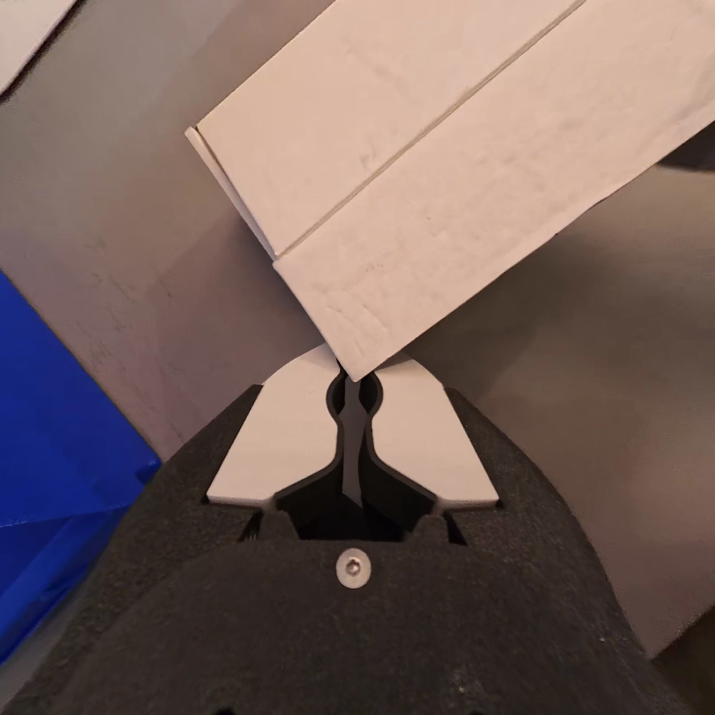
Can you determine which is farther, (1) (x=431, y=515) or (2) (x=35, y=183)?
(2) (x=35, y=183)

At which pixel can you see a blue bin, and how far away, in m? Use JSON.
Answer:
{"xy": [58, 425], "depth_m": 0.156}

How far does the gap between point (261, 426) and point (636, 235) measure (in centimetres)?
21.1

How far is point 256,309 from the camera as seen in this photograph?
0.633ft

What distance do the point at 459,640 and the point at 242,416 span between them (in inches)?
2.62

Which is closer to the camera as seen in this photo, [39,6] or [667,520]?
[667,520]

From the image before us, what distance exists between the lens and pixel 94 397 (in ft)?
0.64

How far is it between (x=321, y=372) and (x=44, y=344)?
21.6 centimetres

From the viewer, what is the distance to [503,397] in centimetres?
16.7

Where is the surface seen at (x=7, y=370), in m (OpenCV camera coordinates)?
(-0.186, 0.007, 0.159)

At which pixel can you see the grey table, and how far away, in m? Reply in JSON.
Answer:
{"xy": [116, 232], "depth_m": 0.212}

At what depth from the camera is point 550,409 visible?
0.16m

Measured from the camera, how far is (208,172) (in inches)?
8.02

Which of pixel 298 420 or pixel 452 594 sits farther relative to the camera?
pixel 298 420

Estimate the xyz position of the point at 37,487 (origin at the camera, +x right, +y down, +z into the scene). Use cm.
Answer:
(-13.3, 5.4, 12.5)

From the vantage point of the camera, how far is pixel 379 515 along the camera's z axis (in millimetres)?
171

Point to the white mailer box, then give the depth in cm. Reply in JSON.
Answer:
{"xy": [348, 135], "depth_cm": 10.1}

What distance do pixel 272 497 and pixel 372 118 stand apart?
0.383ft

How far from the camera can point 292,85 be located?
4.34 inches

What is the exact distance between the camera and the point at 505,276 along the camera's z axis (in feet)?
0.56
